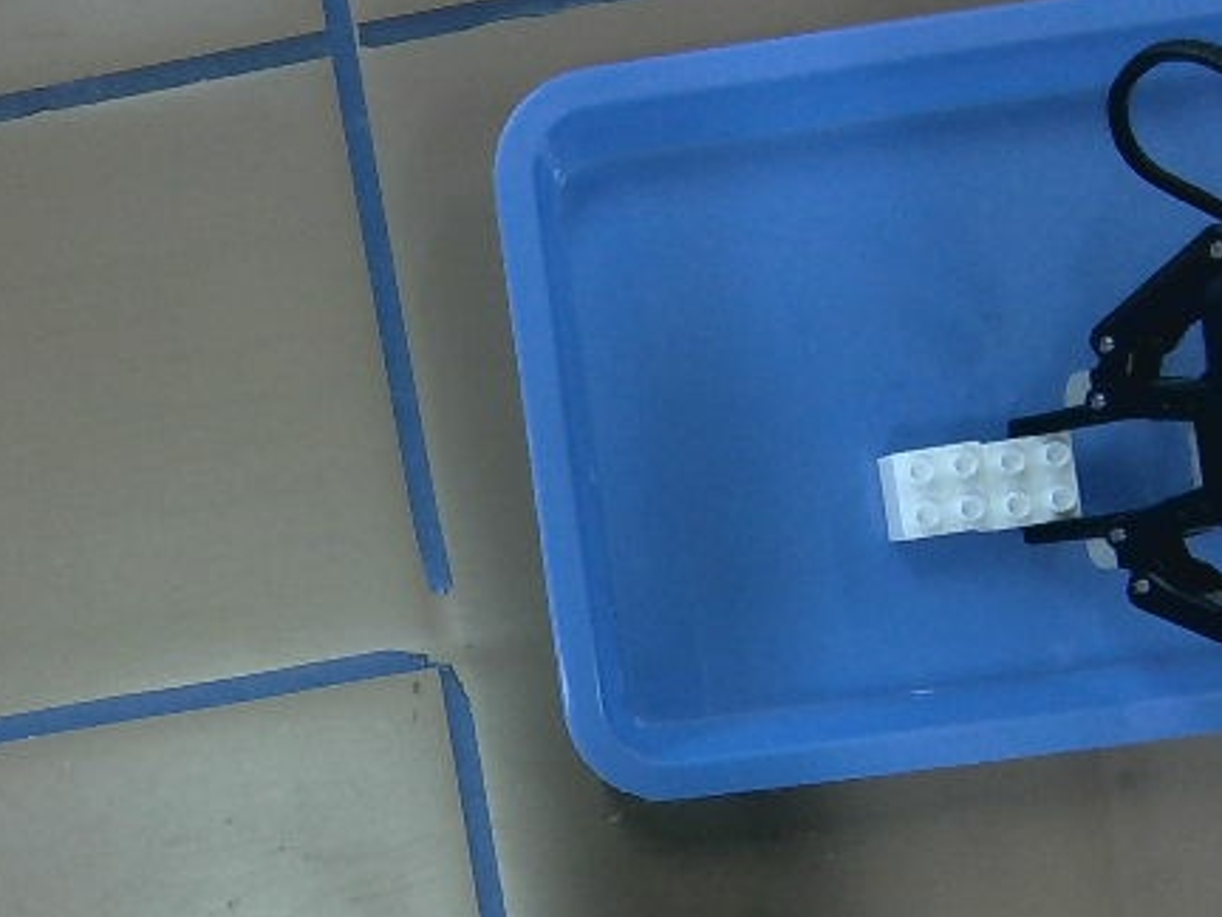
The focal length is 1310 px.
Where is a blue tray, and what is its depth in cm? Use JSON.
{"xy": [804, 256], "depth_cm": 49.9}
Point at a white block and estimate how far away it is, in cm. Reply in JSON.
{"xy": [1016, 482], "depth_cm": 47.7}
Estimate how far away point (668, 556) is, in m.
0.505
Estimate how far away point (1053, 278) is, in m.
0.494
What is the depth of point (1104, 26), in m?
0.464
